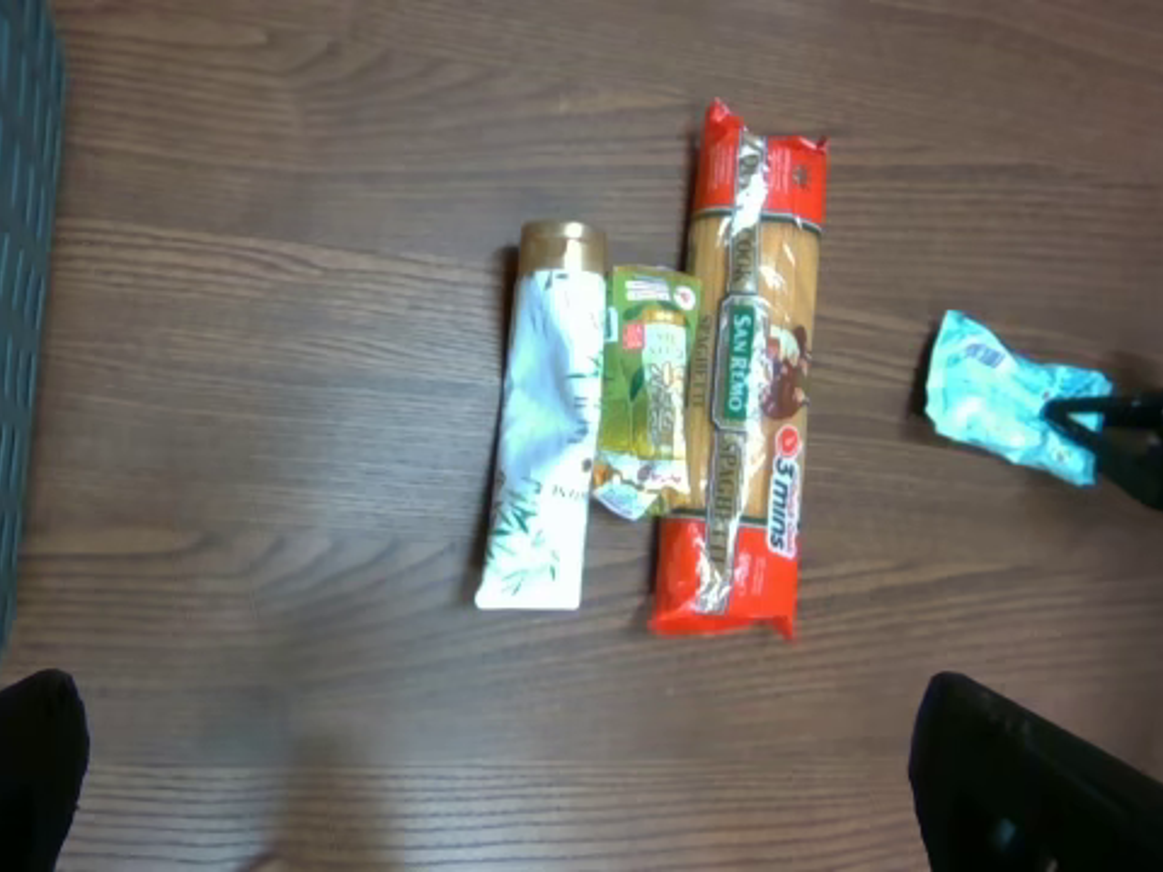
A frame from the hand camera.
Relative to the green packet at (640, 483), tell me if the teal packet at (992, 388) is right or left in the image.
Answer:
Right.
if the fingers only open to 0.8 in, is the green packet at (640, 483) narrow enough for them? Return a boolean.
Answer:
False
